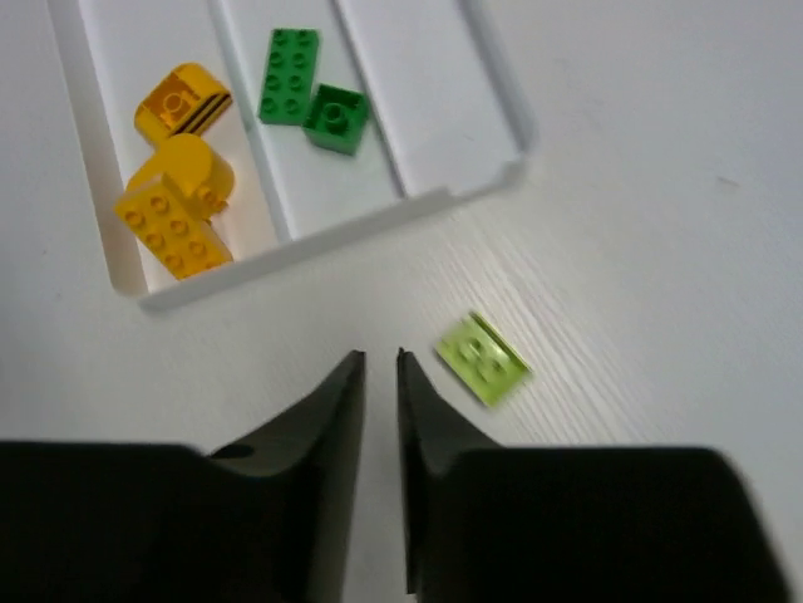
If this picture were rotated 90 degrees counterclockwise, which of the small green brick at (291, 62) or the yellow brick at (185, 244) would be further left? the small green brick
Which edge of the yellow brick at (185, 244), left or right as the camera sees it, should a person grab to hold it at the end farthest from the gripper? left
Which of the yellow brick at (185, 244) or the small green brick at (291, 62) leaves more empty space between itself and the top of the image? the yellow brick
